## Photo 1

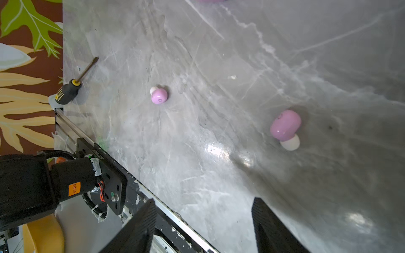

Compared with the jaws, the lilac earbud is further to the right in the image.
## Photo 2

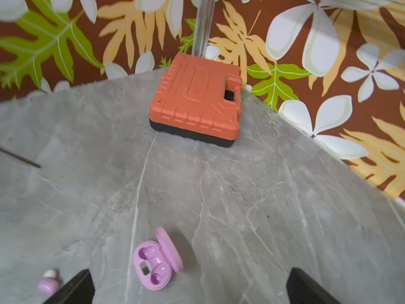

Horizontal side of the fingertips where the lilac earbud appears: left
